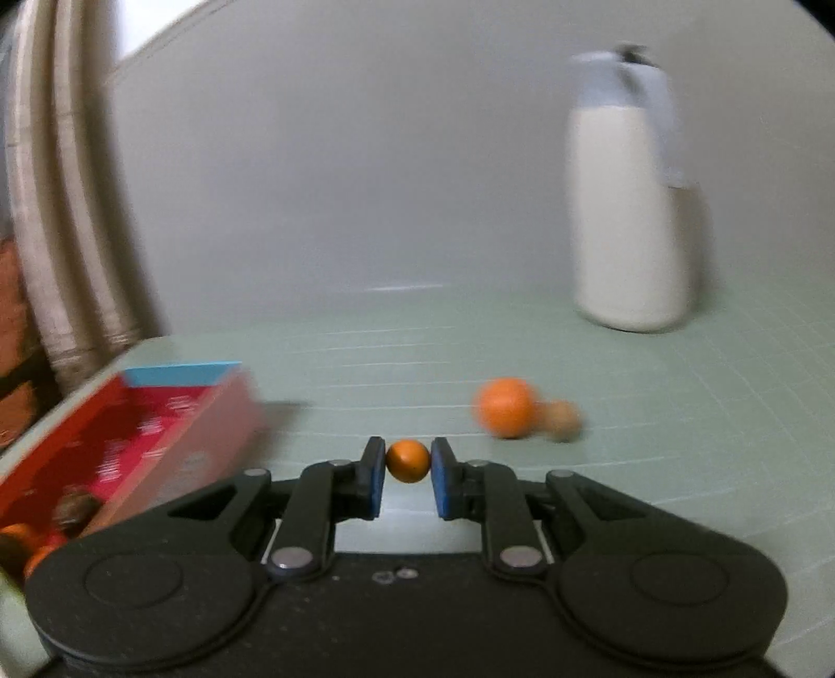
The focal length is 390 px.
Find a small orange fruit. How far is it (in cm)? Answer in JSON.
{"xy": [408, 460], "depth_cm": 12.9}
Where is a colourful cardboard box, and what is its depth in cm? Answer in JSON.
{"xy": [157, 417], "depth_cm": 33.8}
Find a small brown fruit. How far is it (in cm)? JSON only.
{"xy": [562, 420], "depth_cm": 22.2}
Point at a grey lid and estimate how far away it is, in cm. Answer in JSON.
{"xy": [602, 82], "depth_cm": 24.9}
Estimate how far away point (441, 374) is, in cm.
33.9
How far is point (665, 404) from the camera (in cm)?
23.9
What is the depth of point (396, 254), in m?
0.501
